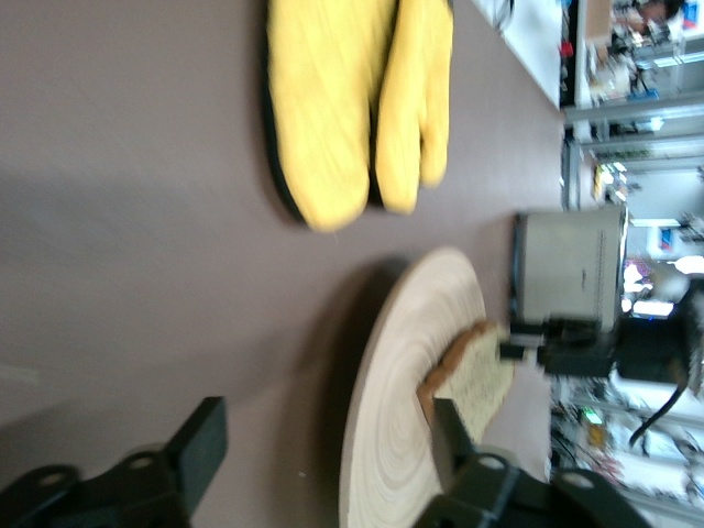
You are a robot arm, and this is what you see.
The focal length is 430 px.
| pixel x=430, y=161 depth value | 38.2 centimeters |
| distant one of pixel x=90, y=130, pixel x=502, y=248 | pixel x=502, y=248 |
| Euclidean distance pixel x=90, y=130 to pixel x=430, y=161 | 28.2 centimeters |
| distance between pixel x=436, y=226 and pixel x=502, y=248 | 30.3 centimeters |
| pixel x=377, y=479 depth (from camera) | 31.9 centimeters |
